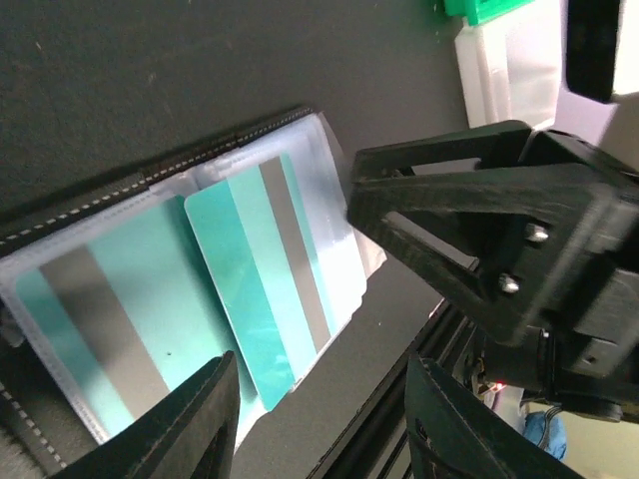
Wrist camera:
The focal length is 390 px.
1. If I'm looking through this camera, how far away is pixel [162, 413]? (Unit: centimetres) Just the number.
6.3
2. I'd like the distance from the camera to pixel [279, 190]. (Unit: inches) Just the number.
5.9
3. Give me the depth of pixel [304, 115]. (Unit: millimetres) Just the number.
184
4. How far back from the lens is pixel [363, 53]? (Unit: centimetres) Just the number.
23.1
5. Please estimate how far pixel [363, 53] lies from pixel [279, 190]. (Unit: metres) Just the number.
0.129
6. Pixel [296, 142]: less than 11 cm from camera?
No
